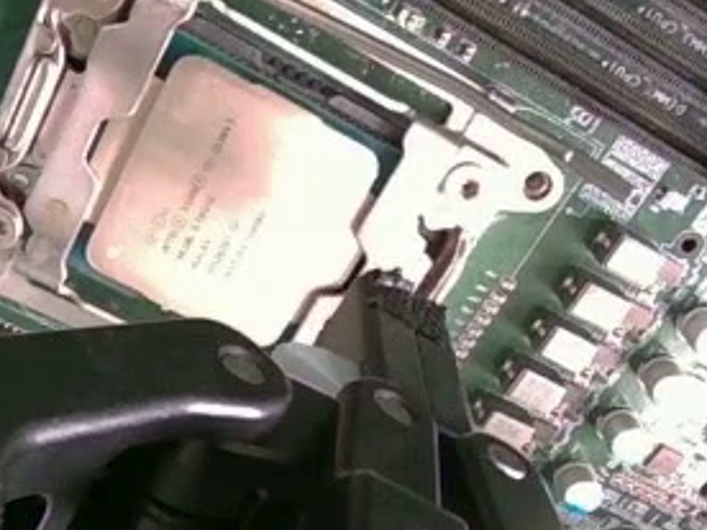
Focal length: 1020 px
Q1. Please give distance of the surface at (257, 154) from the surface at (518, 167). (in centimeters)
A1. 4.6

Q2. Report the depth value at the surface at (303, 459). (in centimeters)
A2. 11.5

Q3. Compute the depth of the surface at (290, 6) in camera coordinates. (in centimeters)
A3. 16.8

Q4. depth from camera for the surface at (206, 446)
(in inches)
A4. 4.2

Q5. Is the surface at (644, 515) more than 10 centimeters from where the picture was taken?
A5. yes

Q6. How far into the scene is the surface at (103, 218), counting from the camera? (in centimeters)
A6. 17.7

